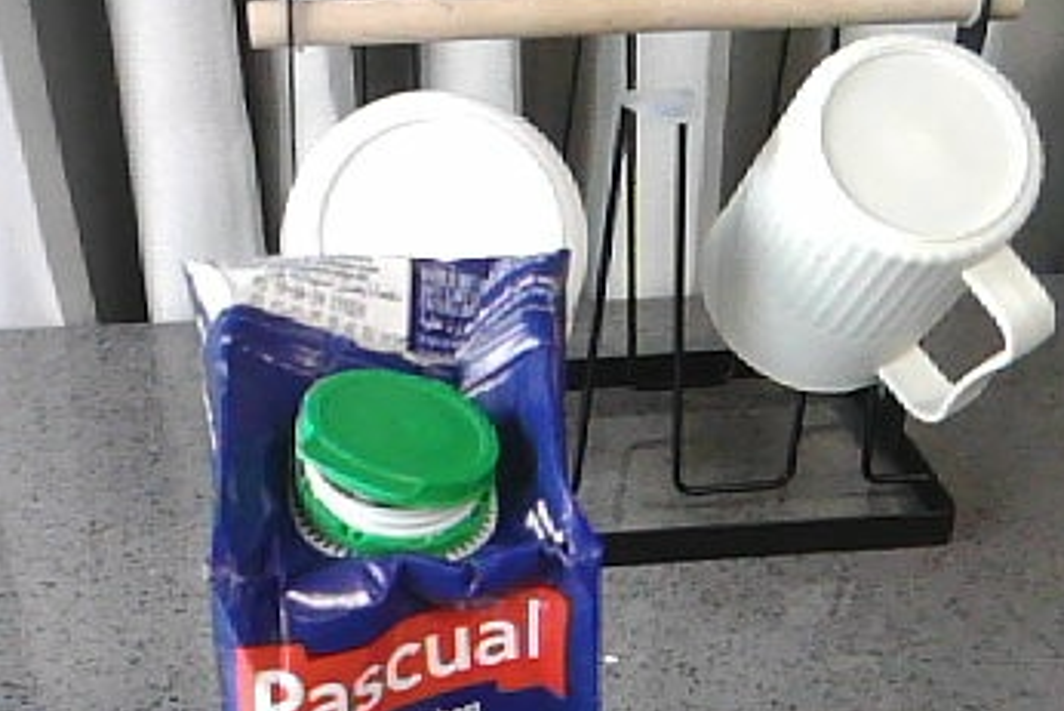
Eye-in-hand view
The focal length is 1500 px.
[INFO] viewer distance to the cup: 428 mm
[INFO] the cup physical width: 99 mm
